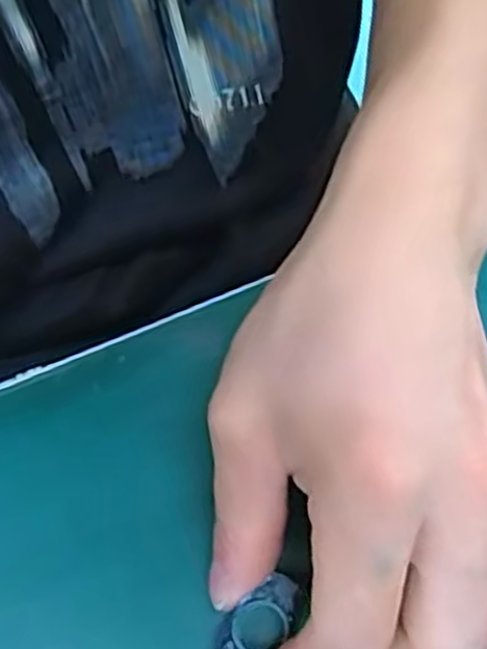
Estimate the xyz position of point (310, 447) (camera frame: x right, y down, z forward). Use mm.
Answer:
(16, 29, 181)

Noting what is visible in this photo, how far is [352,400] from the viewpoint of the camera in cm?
17.7

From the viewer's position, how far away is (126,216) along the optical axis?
13.33 inches

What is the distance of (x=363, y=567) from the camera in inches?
6.68

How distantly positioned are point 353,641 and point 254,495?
1.80 inches

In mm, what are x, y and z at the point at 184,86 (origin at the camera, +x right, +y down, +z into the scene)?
(-21, -85, 309)

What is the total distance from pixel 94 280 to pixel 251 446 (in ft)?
0.584

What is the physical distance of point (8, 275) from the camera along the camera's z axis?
1.058ft

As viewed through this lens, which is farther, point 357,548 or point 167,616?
point 167,616

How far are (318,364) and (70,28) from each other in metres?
0.156

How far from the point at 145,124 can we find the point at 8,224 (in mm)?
64

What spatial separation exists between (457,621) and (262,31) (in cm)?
21.4

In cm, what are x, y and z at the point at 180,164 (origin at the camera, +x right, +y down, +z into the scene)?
(-2.5, -6.2, 33.0)

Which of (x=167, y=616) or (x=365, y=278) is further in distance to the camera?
(x=167, y=616)

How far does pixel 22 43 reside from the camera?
27.1 centimetres

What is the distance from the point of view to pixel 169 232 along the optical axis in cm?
35.1

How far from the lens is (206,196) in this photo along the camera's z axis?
0.342 m

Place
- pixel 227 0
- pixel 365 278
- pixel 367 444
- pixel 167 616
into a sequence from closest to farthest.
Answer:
1. pixel 367 444
2. pixel 365 278
3. pixel 167 616
4. pixel 227 0

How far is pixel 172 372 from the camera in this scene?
25.2 centimetres

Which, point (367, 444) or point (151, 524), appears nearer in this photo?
point (367, 444)

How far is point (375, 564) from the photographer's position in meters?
0.170

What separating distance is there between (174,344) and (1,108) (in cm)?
10.2

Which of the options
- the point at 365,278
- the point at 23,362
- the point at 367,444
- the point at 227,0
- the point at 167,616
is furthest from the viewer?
the point at 23,362
